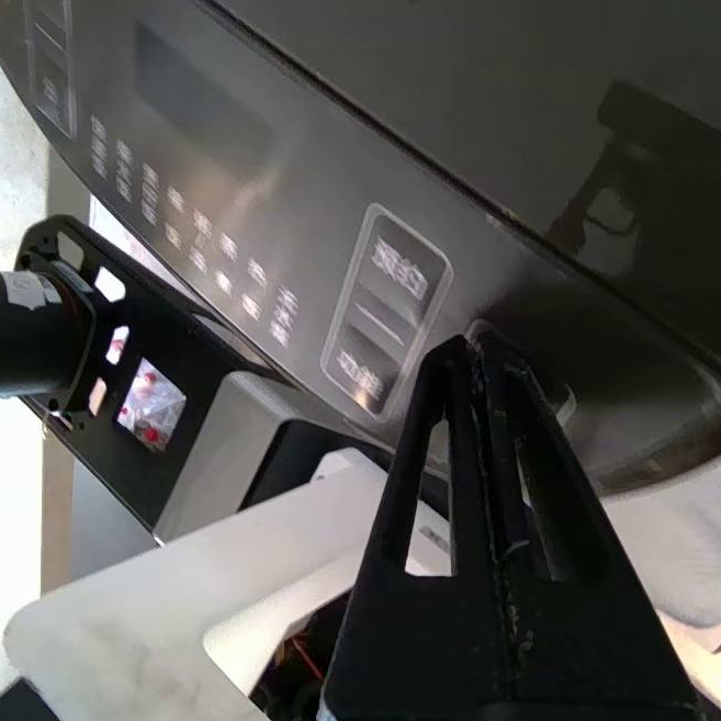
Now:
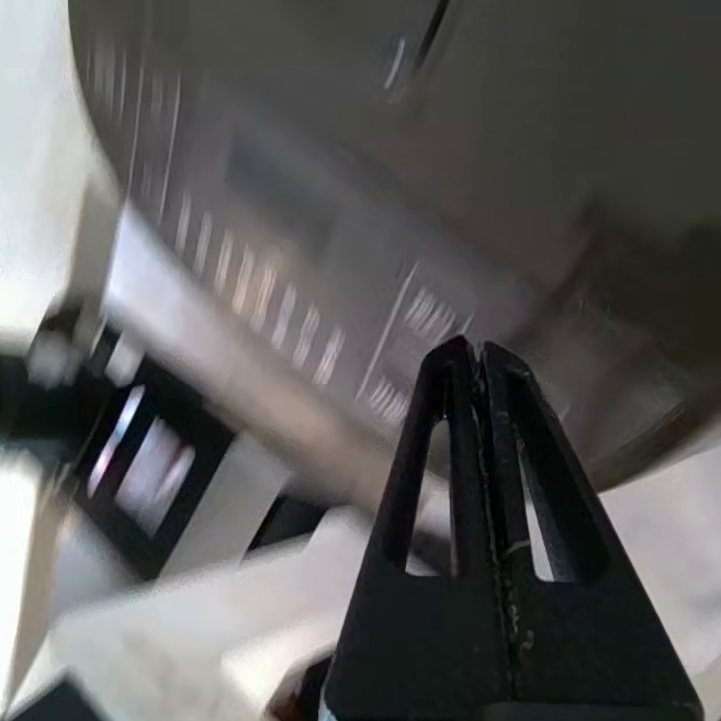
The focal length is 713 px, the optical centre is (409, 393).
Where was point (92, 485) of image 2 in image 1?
[92, 415]
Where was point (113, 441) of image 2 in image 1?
[106, 372]
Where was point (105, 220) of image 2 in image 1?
hidden
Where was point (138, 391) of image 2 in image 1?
[125, 319]
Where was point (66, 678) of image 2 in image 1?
[21, 683]
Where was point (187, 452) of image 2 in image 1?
[180, 385]
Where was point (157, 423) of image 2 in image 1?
[147, 353]
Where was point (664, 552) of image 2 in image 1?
[698, 488]
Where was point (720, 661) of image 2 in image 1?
out of view
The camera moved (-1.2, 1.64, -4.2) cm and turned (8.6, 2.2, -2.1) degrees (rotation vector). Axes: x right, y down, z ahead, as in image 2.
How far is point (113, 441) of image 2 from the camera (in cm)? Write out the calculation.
Same point in image 1: (106, 372)
Lens distortion: small
Without the rotation = (106, 372) rotated by (-8.6, -2.2, 2.1) degrees = (70, 468)
Parallax in x = 70 - 113 = -43 px
Pixels from centre = 70 - 409 = -339 px
Depth = (focal length * move right - pixels from centre * move ahead) / parallax = (713 * (-1.2) - (-339) * (-4.2)) / (-43) = (-855.6 - 1423.8) / (-43) = -2279.4 / (-43) = 53.0 cm
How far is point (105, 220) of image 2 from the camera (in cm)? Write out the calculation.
Same point in image 1: hidden, so can't triangulate
Depth by eye: about 58.2 cm
